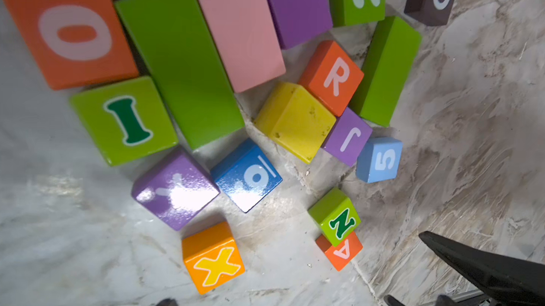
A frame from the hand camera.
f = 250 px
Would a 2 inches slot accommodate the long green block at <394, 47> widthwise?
Yes.
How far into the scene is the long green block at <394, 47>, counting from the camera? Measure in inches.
It's 6.2 inches away.
